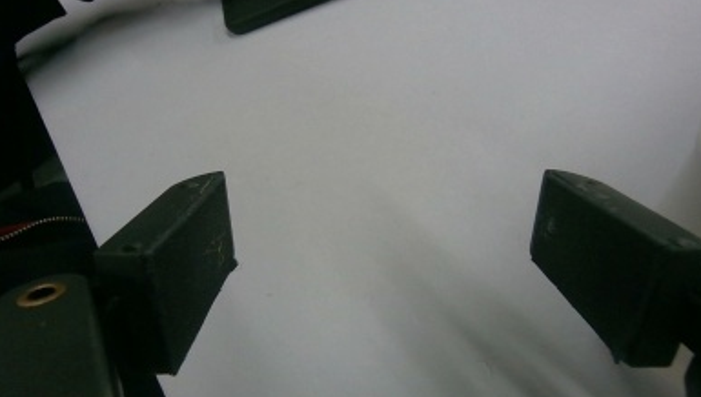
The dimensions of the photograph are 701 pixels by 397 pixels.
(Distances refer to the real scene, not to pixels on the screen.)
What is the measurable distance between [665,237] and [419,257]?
0.107 meters

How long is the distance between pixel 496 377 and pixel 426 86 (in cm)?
15.8

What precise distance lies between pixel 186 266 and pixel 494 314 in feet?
0.384

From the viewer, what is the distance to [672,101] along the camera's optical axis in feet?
0.605

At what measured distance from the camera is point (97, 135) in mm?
278

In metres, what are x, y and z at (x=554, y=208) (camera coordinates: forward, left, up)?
(0.095, -0.049, -0.002)

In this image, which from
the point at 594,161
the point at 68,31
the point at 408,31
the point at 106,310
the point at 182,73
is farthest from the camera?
the point at 68,31

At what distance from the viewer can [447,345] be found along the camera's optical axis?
0.484ft

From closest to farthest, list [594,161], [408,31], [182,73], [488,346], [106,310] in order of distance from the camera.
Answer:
[106,310] → [488,346] → [594,161] → [408,31] → [182,73]

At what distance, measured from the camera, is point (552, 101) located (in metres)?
0.202

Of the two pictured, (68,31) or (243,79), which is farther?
(68,31)

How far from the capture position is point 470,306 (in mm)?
153

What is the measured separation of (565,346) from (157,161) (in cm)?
23.7

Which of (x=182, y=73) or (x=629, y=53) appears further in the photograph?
(x=182, y=73)

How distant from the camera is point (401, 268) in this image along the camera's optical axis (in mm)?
169

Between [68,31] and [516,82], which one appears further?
[68,31]

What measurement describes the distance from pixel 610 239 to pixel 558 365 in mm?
79

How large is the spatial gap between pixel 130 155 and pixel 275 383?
183 millimetres

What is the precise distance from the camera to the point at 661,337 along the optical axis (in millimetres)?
70

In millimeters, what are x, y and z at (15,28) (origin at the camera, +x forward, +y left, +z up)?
(326, 274, 139)

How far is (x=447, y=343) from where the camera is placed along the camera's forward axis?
148 mm

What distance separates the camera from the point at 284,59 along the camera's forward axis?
0.912 feet

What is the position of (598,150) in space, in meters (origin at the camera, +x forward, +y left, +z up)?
(0.179, -0.113, 0.022)
